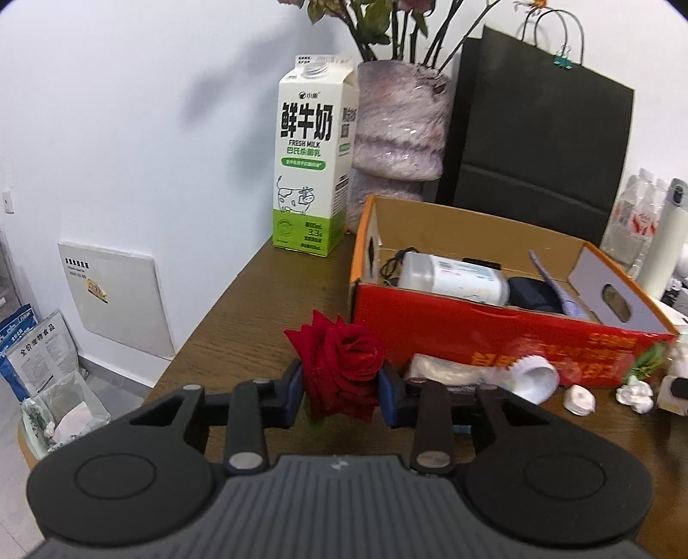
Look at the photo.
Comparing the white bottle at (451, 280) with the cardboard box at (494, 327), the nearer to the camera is the cardboard box.
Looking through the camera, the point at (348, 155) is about 35cm away.
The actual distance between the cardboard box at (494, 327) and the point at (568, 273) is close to 32cm.
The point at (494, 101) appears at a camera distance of 32cm.
